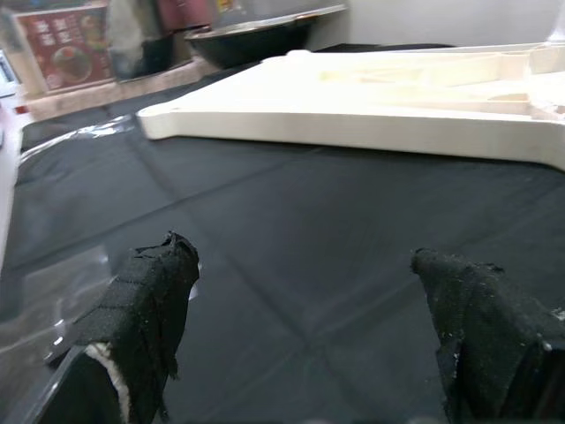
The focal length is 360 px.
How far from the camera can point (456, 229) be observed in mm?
228

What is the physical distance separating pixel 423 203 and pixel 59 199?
339 mm

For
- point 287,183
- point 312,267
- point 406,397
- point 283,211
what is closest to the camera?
point 406,397

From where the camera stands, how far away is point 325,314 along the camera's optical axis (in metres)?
0.18

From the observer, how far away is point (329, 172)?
1.073ft

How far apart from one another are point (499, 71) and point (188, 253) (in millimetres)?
468

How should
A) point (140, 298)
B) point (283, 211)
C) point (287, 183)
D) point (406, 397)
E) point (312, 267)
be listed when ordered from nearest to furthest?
point (140, 298) < point (406, 397) < point (312, 267) < point (283, 211) < point (287, 183)

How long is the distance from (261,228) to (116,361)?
8.03 inches

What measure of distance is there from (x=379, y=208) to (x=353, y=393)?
5.80 inches

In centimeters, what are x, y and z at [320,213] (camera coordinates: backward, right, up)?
(-27.1, 2.5, -0.2)

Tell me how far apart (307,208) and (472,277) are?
0.665 feet

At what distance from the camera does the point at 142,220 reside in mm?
301

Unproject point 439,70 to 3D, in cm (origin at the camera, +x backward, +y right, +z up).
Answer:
(-46.2, 19.6, 17.9)

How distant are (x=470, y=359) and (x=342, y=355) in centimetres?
9.1

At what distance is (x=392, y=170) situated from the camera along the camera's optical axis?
0.31m

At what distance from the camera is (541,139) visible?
0.908 ft

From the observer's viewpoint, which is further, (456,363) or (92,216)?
(92,216)

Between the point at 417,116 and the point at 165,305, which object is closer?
the point at 165,305

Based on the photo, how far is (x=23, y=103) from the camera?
2.920 feet

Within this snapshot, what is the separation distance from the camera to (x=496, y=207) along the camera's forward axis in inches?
9.53

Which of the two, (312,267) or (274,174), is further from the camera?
(274,174)

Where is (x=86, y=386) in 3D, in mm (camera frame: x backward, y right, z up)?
(-57, -31, -28)

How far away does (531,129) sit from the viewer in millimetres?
277
